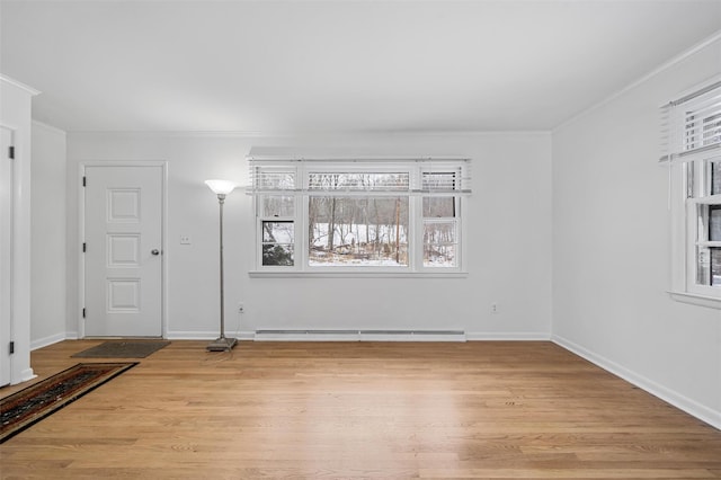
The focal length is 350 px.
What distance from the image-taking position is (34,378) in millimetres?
2953

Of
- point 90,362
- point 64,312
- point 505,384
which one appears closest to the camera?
point 505,384

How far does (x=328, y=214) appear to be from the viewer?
424 cm

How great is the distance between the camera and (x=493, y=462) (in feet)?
6.11

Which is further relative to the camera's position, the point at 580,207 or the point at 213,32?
the point at 580,207

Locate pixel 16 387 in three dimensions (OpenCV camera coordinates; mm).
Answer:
(-2698, 1153, 2762)

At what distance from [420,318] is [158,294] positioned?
3094 millimetres

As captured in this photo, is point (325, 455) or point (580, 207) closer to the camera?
point (325, 455)

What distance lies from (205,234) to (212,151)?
987 mm

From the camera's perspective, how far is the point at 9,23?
2.05 meters

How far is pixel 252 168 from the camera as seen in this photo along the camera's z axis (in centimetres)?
413

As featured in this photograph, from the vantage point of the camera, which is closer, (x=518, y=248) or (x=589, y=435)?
(x=589, y=435)

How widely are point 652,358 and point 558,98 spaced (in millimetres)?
2270

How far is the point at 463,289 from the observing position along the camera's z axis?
4141 millimetres

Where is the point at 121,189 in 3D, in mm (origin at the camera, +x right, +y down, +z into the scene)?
(-2827, -592, 4160)

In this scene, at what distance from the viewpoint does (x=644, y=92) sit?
2768 millimetres

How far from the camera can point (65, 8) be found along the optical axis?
6.28 ft

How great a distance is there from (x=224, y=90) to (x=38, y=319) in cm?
327

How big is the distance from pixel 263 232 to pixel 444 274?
2213 mm

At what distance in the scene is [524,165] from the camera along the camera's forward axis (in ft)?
13.6

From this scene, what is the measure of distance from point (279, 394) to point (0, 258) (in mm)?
2388

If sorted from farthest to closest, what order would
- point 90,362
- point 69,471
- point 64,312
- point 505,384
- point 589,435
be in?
point 64,312 → point 90,362 → point 505,384 → point 589,435 → point 69,471

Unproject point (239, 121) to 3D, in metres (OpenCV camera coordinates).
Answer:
(-1.28, -1.26, 3.73)
